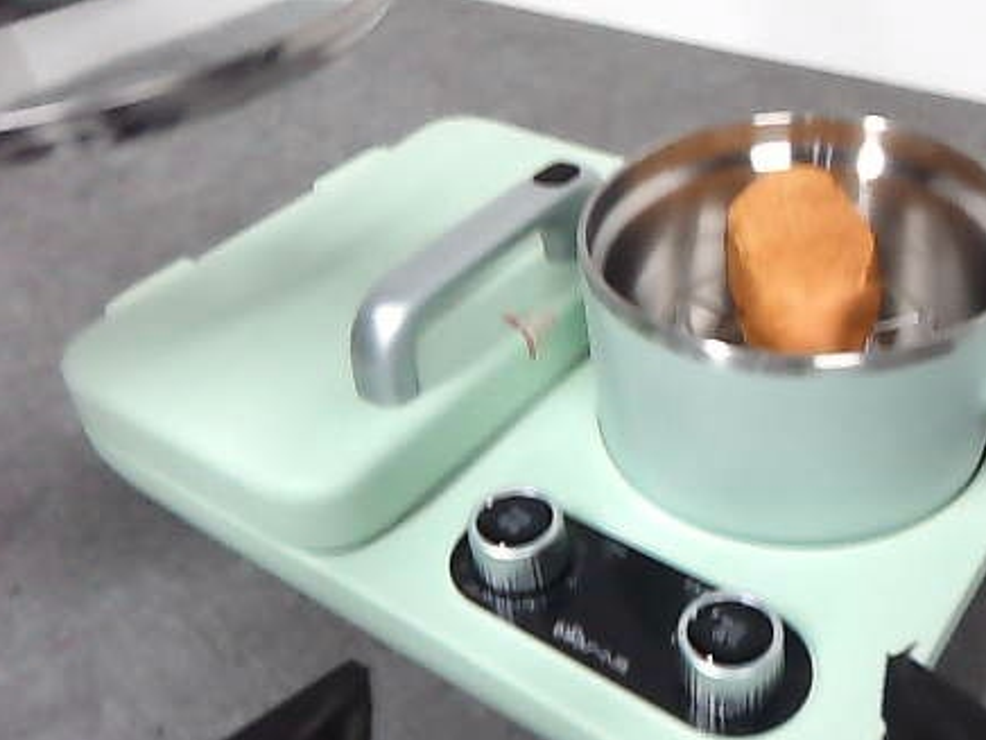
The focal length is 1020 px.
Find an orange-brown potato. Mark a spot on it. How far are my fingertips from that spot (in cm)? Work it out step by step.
Where the fingertips would meet: pixel (632, 692), depth ≈ 12.3 cm
Orange-brown potato: pixel (801, 259), depth ≈ 34.9 cm
Forward = object depth − fingertip depth = 34.9 − 12.3 = 22.6 cm
Right of the fingertips ≈ 6.0 cm
Down from the fingertips ≈ -9.4 cm
Straight-line distance = √(forward² + right² + down²) = √(22.6² + 6.0² + (-9.4)²) = 25.2 cm
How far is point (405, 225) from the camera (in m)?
0.469
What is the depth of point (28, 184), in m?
0.706
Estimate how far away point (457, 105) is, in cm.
76.1
